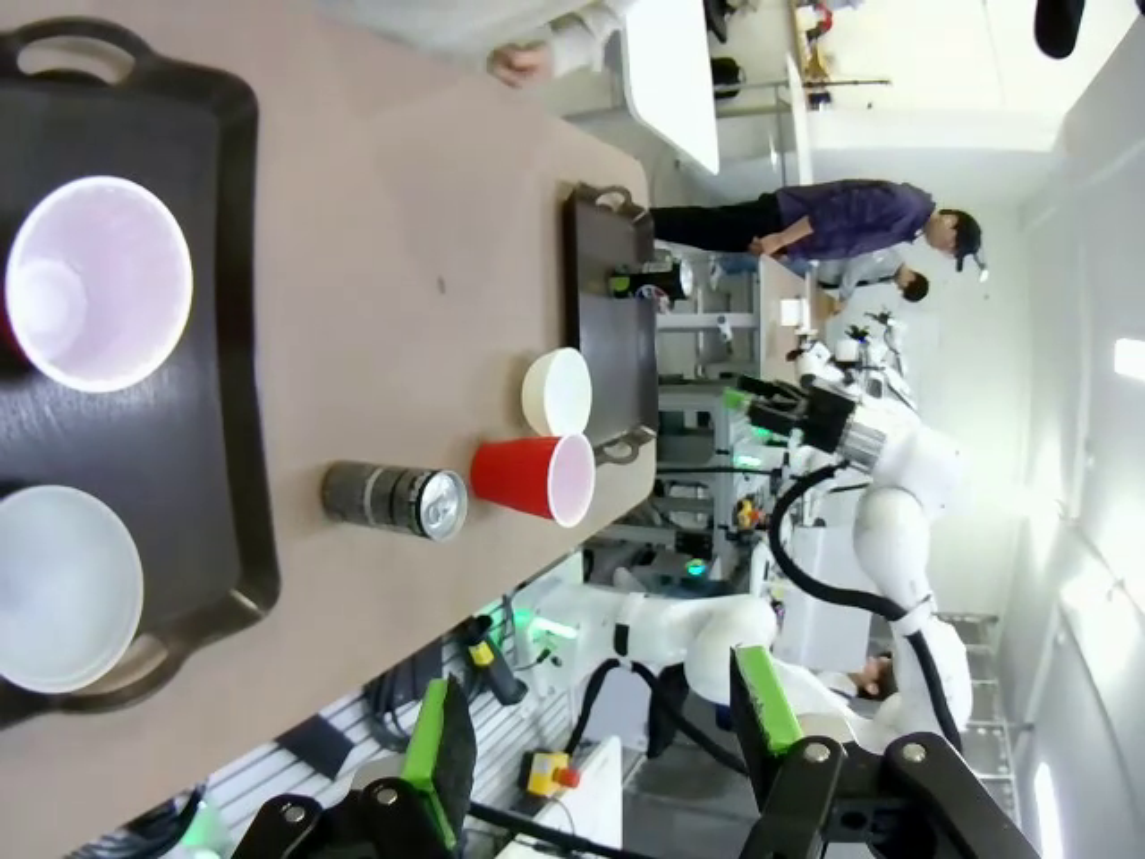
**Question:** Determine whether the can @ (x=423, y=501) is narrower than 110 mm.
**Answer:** Yep.

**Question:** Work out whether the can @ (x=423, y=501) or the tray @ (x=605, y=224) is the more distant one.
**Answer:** The tray.

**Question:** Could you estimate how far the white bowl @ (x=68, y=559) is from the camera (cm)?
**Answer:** ~31.7 cm.

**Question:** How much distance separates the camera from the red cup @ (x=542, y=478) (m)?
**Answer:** ~0.704 m.

